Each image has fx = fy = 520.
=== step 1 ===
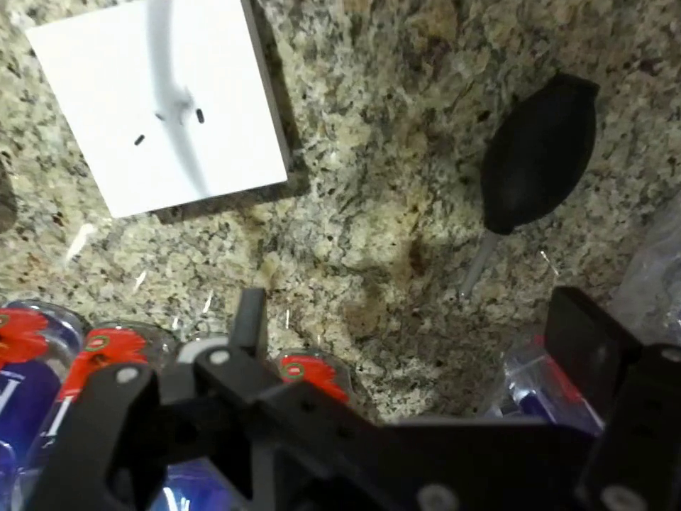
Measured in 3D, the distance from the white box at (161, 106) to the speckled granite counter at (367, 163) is 0.129 m.
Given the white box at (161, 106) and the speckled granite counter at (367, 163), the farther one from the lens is the speckled granite counter.
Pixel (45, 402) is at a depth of 0.303 m.
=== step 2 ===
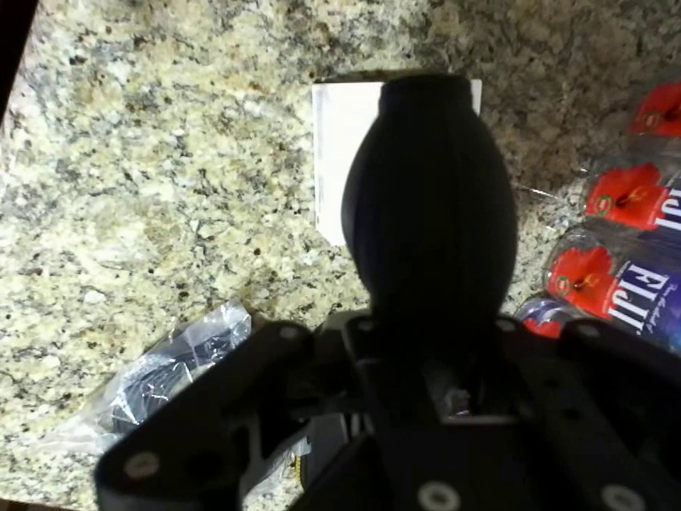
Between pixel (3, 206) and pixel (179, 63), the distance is 0.142 m.
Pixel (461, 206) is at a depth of 0.137 m.
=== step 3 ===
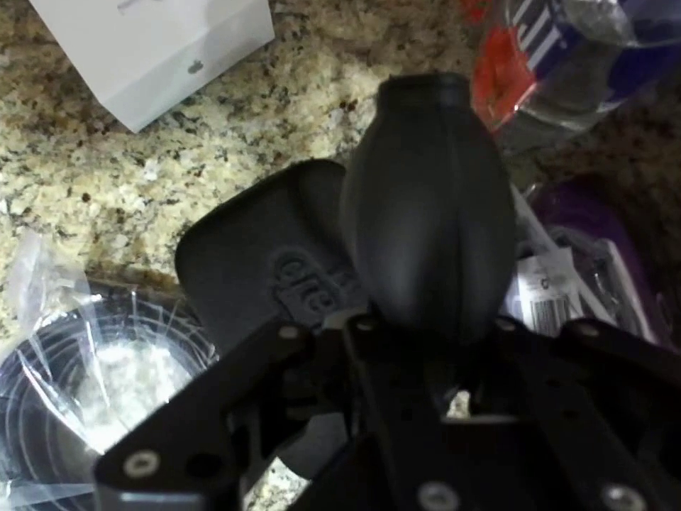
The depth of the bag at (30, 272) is 0.239 m.
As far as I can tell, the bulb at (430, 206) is 0.123 m from the camera.
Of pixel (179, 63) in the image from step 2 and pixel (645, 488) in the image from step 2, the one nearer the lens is pixel (645, 488) in the image from step 2.
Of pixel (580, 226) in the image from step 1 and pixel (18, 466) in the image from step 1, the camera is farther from pixel (580, 226) in the image from step 1.
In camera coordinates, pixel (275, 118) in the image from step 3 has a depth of 0.296 m.
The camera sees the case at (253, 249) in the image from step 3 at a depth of 0.230 m.
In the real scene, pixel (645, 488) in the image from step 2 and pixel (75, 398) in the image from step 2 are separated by 0.378 m, point to point.
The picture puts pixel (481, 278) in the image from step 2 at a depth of 0.136 m.
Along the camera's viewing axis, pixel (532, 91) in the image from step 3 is 0.227 m out.
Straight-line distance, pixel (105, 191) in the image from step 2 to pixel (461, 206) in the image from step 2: 0.267 m.
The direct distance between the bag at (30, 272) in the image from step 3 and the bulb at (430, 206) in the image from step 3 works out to 0.205 m.
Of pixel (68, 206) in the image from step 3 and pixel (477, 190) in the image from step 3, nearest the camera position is pixel (477, 190) in the image from step 3.
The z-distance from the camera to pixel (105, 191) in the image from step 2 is 0.329 m.
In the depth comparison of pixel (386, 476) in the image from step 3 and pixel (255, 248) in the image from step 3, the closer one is pixel (386, 476) in the image from step 3.
